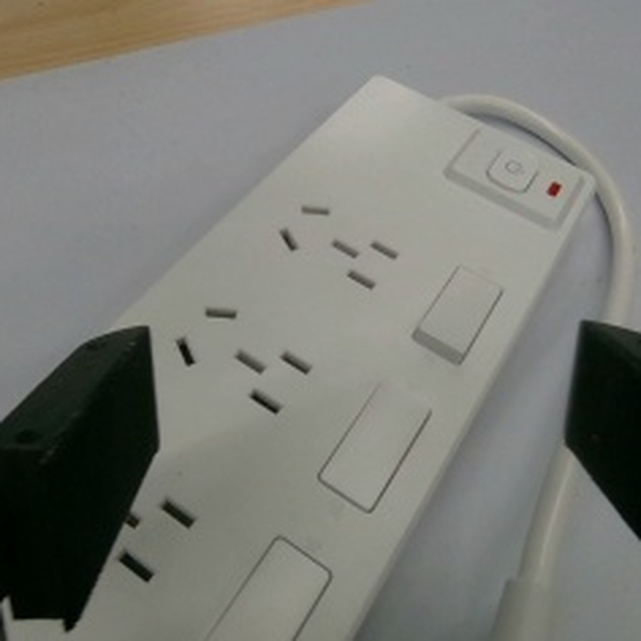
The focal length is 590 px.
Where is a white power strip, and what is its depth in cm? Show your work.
Position in the image: (335, 316)
Opposite edges: (126, 315), (433, 483)
Span in pixels = sqrt((433 - 126)^2 + (483 - 315)^2) = 350 px
Actual span ≈ 8.5 cm
Distance from the camera = focal length * actual span / span in pixels = 590 * 8.5 / 350 = 14.3 cm
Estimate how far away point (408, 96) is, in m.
0.20
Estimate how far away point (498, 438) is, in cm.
16.5
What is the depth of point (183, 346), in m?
0.15
